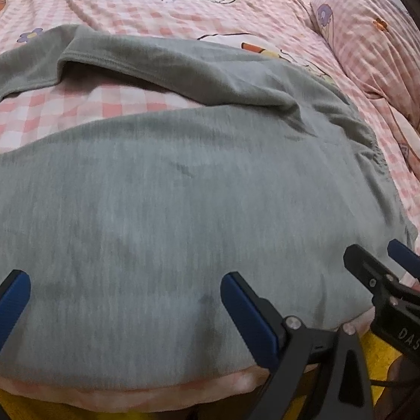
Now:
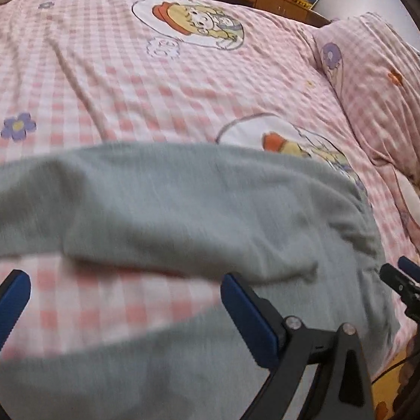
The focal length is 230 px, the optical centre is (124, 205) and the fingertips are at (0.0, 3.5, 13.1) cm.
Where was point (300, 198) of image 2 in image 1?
[275, 71]
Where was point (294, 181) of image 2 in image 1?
[268, 60]
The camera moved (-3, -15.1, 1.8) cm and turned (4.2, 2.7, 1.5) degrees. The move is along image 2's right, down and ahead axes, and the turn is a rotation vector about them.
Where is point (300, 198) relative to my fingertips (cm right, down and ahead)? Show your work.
Same point in image 1: (275, 71)
Lens distortion: too large to triangulate
Depth ~ 20.9 cm
Right of the camera ~ 20.4 cm
Down from the camera ~ -0.8 cm
From the fingertips = (right, down, depth) - fingertips = (20.4, -0.8, 20.9) - (0.0, 3.5, 13.1) = (20.4, -4.3, 7.8) cm
If I closed now, would that point be between the fingertips? no
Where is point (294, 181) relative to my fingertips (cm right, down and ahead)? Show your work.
Same point in image 1: (268, 60)
Lens distortion: too large to triangulate
Depth ~ 21.9 cm
Right of the camera ~ 20.4 cm
Down from the camera ~ -2.9 cm
From the fingertips = (right, down, depth) - fingertips = (20.4, -2.9, 21.9) - (0.0, 3.5, 13.1) = (20.4, -6.4, 8.8) cm
If I closed now, would that point be between the fingertips? no
